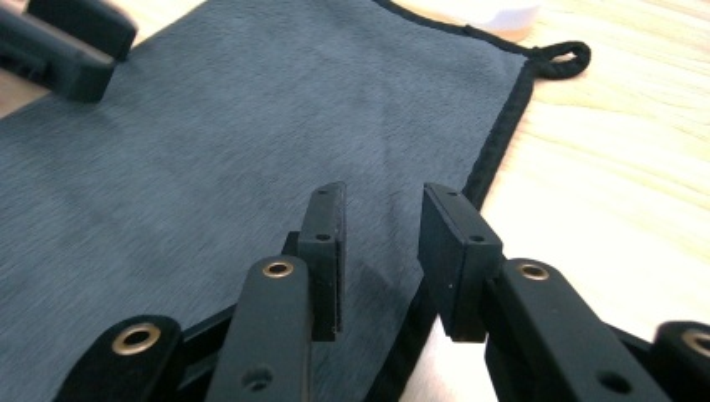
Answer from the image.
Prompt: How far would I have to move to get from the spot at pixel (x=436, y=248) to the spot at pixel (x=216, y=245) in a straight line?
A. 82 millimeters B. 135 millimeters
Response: A

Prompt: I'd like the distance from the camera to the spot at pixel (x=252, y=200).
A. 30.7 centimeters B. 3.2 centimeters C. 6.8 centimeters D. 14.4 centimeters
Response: D

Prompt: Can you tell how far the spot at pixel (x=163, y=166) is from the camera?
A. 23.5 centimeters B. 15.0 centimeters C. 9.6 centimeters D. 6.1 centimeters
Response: B

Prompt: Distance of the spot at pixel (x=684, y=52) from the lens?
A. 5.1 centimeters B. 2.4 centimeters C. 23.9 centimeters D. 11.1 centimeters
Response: C

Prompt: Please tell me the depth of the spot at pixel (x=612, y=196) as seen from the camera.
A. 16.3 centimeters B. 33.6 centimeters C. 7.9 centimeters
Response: A

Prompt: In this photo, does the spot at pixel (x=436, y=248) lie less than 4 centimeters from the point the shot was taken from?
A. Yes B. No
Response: B

